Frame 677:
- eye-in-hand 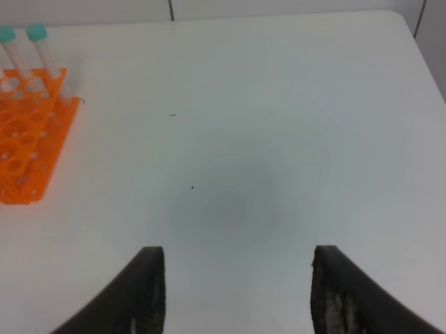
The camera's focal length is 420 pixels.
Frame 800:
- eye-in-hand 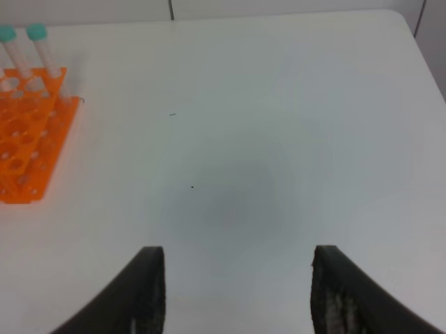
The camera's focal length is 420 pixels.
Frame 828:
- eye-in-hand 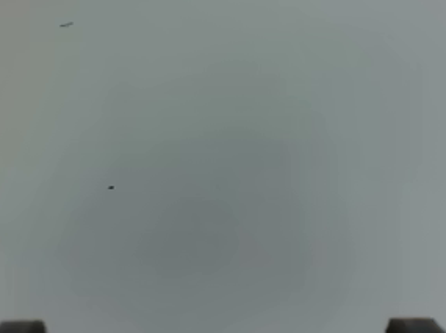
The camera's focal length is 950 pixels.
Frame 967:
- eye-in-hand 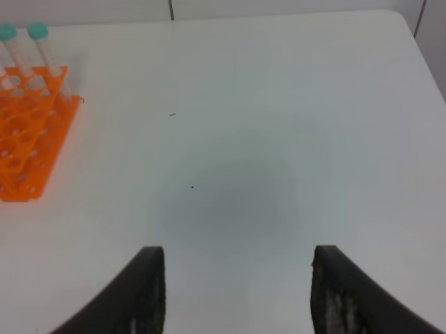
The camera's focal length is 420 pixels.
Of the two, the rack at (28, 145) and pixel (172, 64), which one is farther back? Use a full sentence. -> Of the rack at (28, 145) and pixel (172, 64), the one with the larger depth is pixel (172, 64).
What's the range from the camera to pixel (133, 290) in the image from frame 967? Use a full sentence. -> The distance from the camera to pixel (133, 290) in the image from frame 967 is 0.09 m.
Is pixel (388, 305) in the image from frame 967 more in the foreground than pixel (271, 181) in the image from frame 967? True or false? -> true
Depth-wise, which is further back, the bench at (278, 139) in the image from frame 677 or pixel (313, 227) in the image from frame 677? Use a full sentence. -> Depth comparison of the bench at (278, 139) in the image from frame 677 and pixel (313, 227) in the image from frame 677: the farther is the bench at (278, 139) in the image from frame 677.
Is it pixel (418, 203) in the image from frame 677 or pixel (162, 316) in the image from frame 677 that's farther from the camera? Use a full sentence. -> Of pixel (418, 203) in the image from frame 677 and pixel (162, 316) in the image from frame 677, the one with the larger depth is pixel (418, 203) in the image from frame 677.
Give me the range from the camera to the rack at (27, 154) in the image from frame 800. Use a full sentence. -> The rack at (27, 154) in the image from frame 800 lies at roughly 0.44 m from the camera.
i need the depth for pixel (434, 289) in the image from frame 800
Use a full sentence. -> Pixel (434, 289) in the image from frame 800 lies at roughly 0.37 m from the camera.
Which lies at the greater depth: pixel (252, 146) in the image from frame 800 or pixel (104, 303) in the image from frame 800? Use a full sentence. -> Between pixel (252, 146) in the image from frame 800 and pixel (104, 303) in the image from frame 800, the one lying at greater depth is pixel (252, 146) in the image from frame 800.
